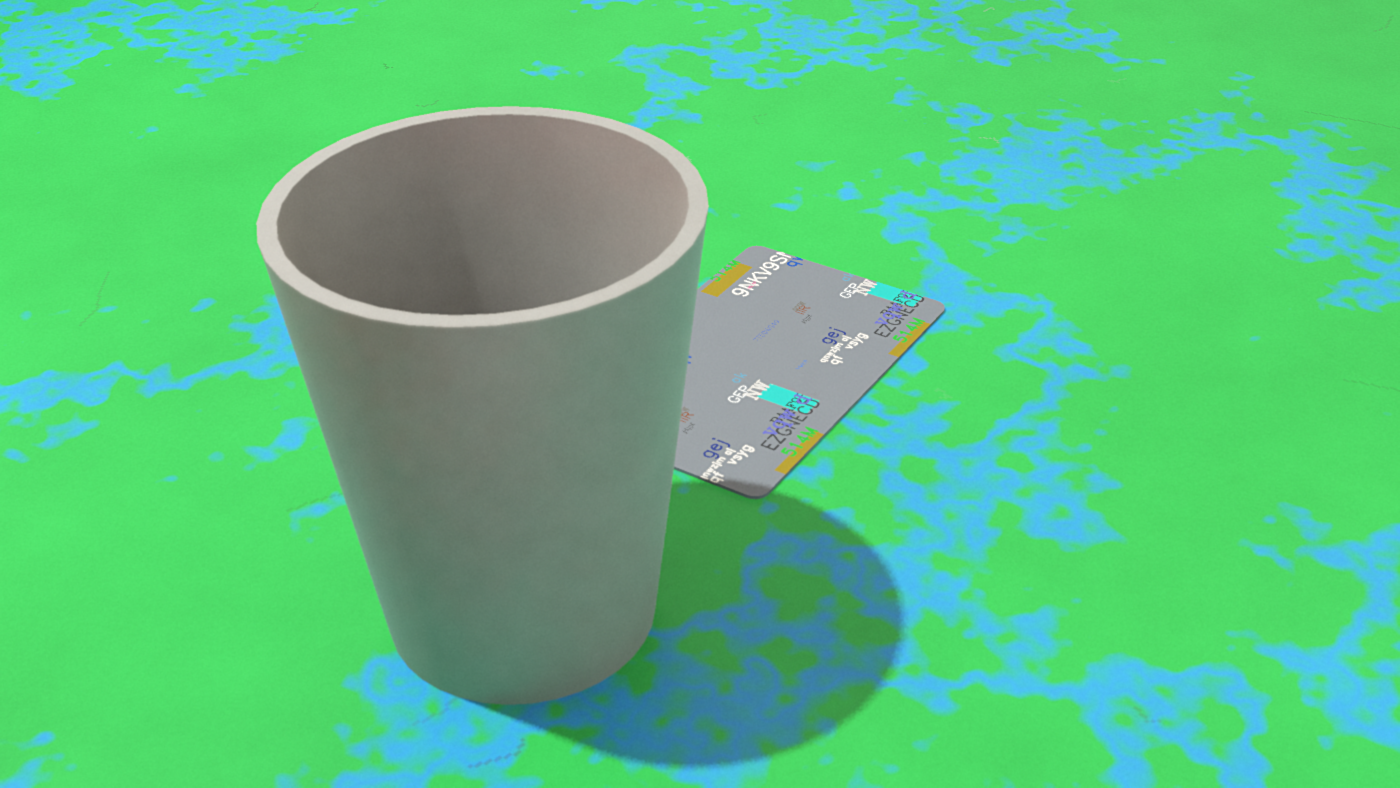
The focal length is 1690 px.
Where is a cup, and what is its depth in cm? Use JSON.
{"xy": [500, 413], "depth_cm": 24.7}
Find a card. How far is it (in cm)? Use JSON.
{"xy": [784, 363], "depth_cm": 37.7}
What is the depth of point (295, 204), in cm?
27.1
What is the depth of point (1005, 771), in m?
0.280
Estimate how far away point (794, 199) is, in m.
0.440
